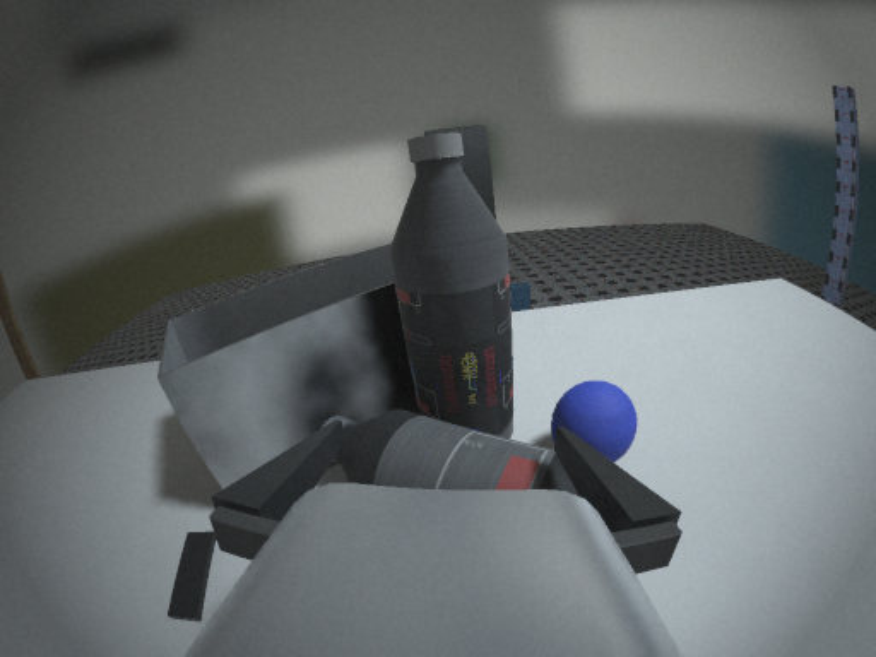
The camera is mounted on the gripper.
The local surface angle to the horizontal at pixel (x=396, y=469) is 38 degrees.
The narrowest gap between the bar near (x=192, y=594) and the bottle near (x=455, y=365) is 169mm.
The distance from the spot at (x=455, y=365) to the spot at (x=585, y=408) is 79mm.
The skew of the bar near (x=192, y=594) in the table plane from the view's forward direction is 10 degrees.
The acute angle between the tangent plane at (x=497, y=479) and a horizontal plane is 18 degrees.
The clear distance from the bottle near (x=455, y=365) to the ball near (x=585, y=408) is 30mm.
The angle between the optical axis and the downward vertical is 65 degrees.
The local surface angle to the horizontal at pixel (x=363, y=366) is 90 degrees.
